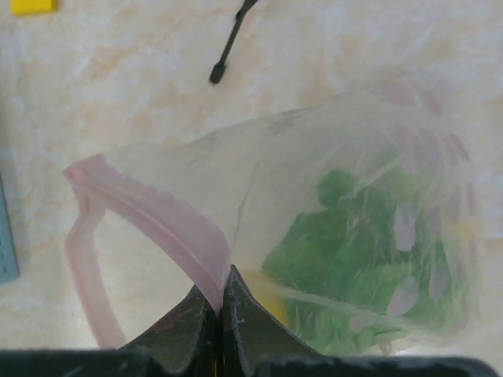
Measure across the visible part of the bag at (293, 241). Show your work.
Real span: about 41.2 cm
Edges: (80, 295), (474, 196)
Span in the image = sqrt((474 - 80)^2 + (295 - 196)^2) = 406 px
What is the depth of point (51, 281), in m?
0.452
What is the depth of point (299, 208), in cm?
36.2
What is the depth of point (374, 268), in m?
0.345
